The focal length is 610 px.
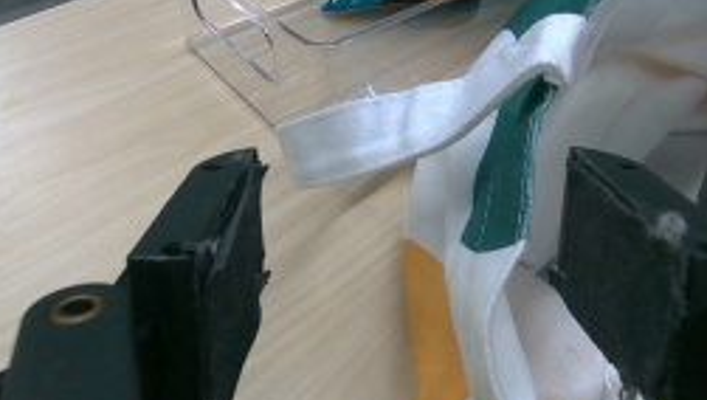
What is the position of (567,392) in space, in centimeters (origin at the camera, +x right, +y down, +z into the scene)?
(7.5, 6.8, 22.0)

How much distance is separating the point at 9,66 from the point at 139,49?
0.244 feet

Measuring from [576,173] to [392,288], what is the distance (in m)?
0.17

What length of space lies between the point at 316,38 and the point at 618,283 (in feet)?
1.04

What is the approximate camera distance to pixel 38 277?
0.26m

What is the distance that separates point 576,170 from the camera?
0.330 ft

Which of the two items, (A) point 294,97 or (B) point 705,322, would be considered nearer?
(B) point 705,322

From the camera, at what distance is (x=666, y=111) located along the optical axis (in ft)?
1.03

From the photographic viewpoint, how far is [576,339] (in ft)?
0.76

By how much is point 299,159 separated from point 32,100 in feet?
0.68

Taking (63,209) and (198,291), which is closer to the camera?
(198,291)

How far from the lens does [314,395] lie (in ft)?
0.76

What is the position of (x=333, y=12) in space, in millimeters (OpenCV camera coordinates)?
(-13, -124, 396)

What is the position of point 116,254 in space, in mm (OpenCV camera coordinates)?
(-103, 23, 270)

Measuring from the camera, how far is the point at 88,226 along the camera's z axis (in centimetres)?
28.0

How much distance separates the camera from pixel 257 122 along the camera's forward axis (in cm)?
32.9

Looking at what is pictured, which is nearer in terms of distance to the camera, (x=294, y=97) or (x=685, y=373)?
(x=685, y=373)

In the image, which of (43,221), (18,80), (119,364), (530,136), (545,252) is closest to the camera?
(119,364)

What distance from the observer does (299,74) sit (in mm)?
271

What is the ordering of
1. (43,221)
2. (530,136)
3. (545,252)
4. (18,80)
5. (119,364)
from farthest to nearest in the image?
(18,80) → (43,221) → (545,252) → (530,136) → (119,364)

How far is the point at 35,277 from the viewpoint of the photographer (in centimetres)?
26.2

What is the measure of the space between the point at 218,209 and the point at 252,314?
1.8 centimetres

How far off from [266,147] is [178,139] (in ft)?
0.15
